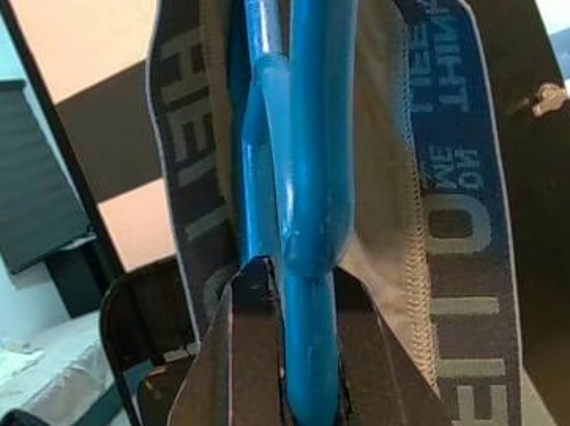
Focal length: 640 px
> From where the camera is, is the surface at (515, 341) the more distant one compared to the surface at (311, 385)?
Yes.
> From where the camera is, is the surface at (288, 371) the more distant one compared to the surface at (52, 60)?
No.
> From where the camera is, is the surface at (111, 313) the more distant one compared to the surface at (269, 54)?
Yes.
> Less than 7.9 centimeters between the lens and the surface at (480, 395)?
No.
> Measure the surface at (515, 341) to the surface at (269, 54), straight line. Answer in cm.
7.8 centimeters.
